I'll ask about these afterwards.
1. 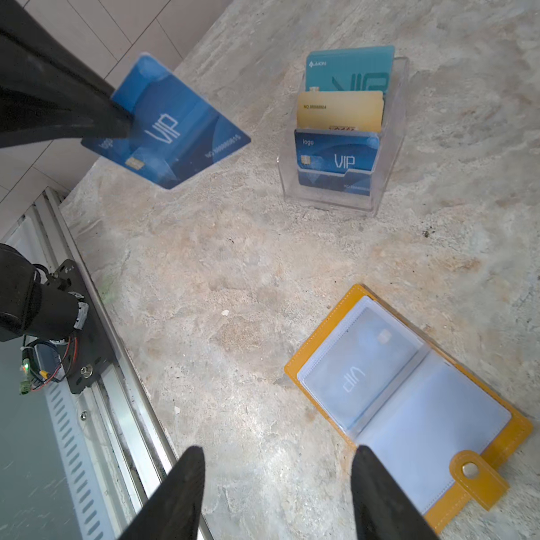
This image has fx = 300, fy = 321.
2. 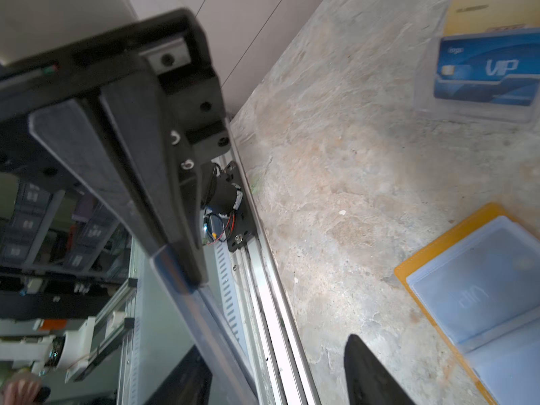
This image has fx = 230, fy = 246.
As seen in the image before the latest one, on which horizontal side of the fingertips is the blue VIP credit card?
left
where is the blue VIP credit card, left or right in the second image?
right
